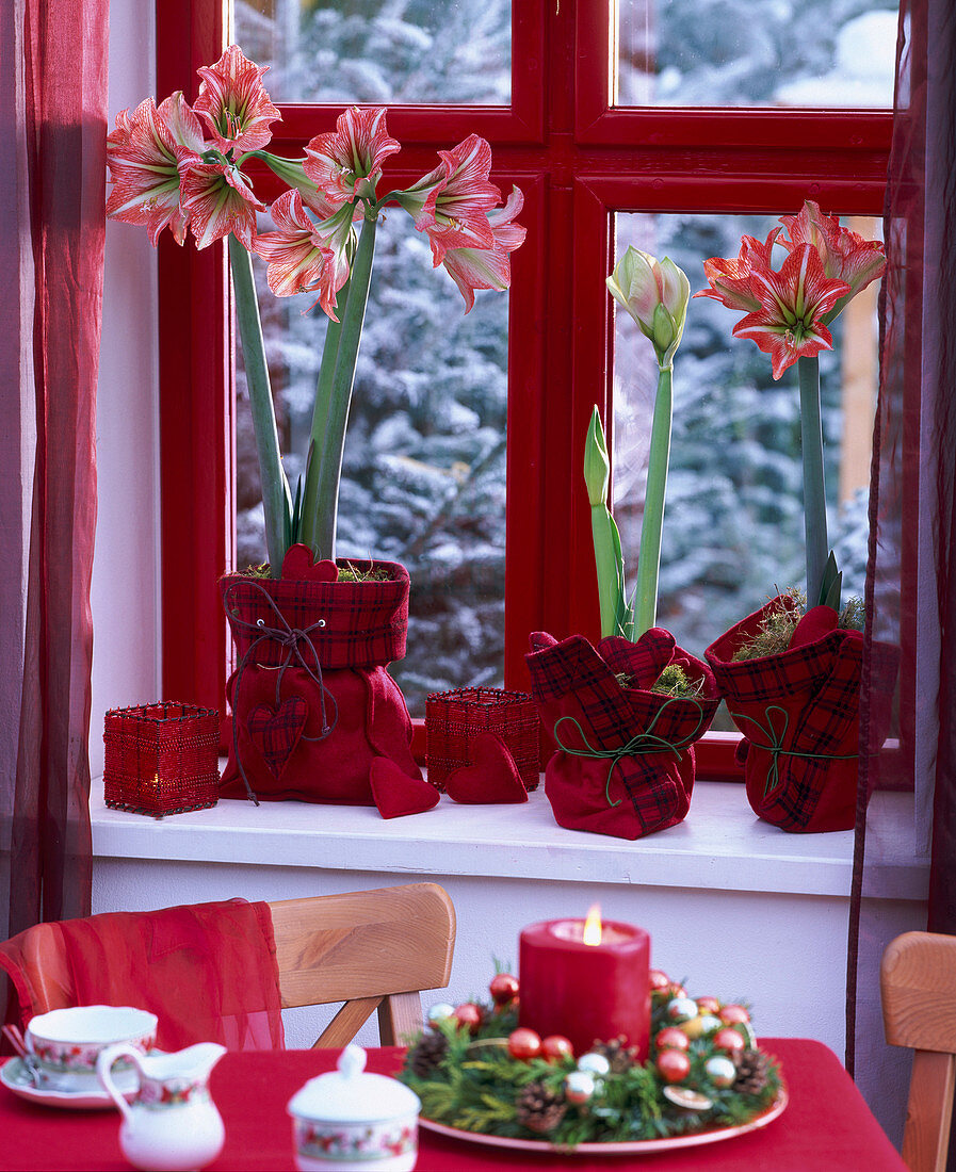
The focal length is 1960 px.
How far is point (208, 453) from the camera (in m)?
2.035
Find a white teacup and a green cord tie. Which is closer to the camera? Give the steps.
White teacup: at (85, 1042), depth: about 121.5 cm
Green cord tie: at (631, 746), depth: about 175.7 cm
Compare the depths: 121.5 < 175.7
Answer: white teacup
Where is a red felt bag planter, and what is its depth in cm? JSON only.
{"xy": [316, 682], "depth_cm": 184.5}
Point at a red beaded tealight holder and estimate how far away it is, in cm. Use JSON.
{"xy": [161, 759], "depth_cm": 180.4}
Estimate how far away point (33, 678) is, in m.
1.720
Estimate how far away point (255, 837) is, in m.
1.765
